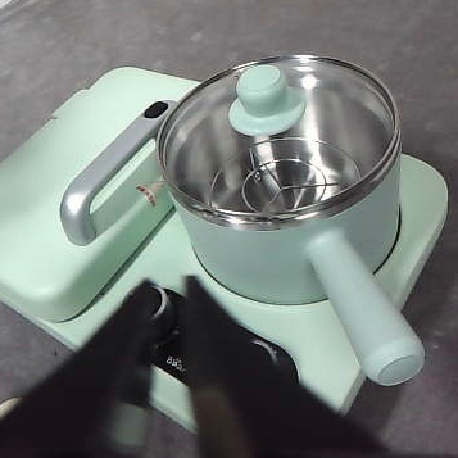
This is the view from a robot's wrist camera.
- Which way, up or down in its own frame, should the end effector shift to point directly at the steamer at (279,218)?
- down
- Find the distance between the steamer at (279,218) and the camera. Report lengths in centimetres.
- roughly 33.0 cm
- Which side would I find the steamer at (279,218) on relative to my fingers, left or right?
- right
